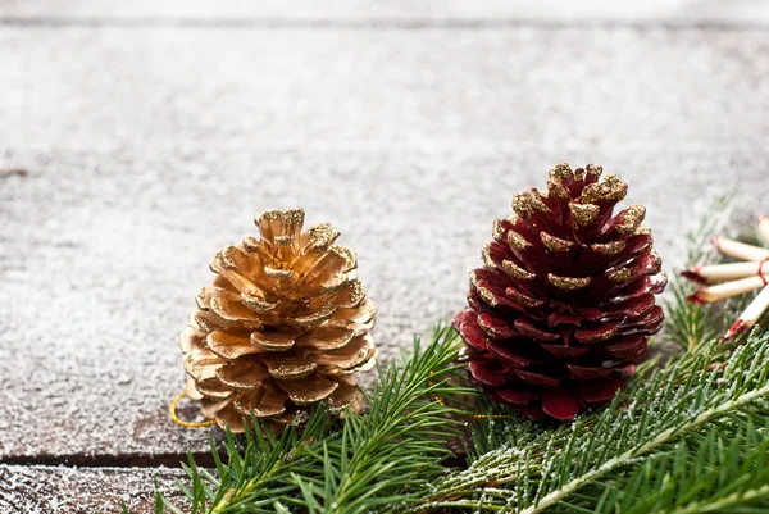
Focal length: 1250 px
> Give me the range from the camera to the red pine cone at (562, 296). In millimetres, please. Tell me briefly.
The red pine cone at (562, 296) has a depth from the camera of 316 mm.
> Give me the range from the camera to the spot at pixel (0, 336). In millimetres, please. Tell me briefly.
The spot at pixel (0, 336) has a depth from the camera of 376 mm.
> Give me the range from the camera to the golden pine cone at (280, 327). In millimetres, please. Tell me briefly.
The golden pine cone at (280, 327) has a depth from the camera of 317 mm.
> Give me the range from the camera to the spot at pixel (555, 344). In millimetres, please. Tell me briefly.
The spot at pixel (555, 344) has a depth from the camera of 317 mm.
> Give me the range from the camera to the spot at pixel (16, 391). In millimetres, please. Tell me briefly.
The spot at pixel (16, 391) has a depth from the camera of 356 mm.
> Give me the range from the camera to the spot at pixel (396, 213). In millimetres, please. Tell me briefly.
The spot at pixel (396, 213) has a depth from the camera of 439 mm.
